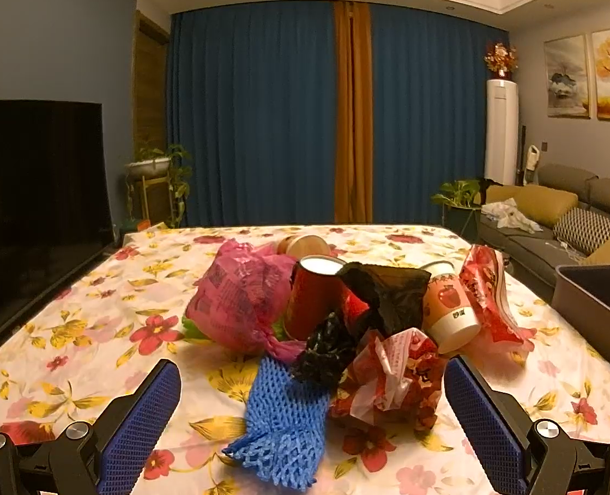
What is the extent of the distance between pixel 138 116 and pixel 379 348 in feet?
9.428

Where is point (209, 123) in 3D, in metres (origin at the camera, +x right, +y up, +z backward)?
(-0.926, 1.219, -2.989)

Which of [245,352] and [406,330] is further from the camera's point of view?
[245,352]

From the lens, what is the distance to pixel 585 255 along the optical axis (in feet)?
5.103

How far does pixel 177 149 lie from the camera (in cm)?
213.2

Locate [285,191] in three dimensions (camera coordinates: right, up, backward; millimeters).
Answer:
(-186, 544, -3214)

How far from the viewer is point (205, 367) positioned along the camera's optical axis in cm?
30.0

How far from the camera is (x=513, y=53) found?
2.537 meters

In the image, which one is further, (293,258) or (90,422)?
(293,258)

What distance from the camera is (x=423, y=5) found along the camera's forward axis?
2540 mm

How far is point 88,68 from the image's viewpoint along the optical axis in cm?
146.8

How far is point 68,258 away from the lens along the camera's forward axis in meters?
1.291

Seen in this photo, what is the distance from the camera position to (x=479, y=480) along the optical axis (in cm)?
16.5

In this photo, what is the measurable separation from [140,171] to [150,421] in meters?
2.175

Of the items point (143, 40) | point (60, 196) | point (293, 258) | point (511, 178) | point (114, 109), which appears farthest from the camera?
point (511, 178)

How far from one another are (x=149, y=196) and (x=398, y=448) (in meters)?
2.195

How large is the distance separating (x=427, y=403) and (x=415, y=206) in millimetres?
3253

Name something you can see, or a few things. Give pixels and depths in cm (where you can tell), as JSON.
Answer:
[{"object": "black bag", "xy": [385, 294], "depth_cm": 24.7}, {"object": "blue foam net", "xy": [281, 427]}, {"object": "tipped paper cup", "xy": [450, 310], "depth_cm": 29.6}, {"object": "worktop", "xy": [44, 359], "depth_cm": 28.7}, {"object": "pink bag", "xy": [237, 299], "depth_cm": 28.7}, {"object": "red cup", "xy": [311, 297], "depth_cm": 32.1}]
